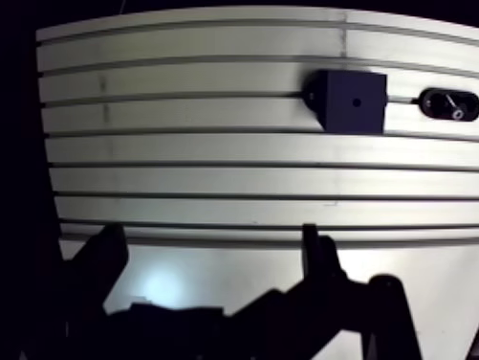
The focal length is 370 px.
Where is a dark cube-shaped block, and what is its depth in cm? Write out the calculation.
Location: (344, 95)
Opposite edges: (344, 70), (344, 133)
Span in pixels = 133 - 70 = 63 px
True span ~ 7.7 cm
Depth = focal length * true span / span in pixels = 370 * 7.7 / 63 = 45.2 cm
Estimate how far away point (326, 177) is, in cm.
53.3
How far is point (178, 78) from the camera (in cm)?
48.1
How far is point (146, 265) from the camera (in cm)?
56.6
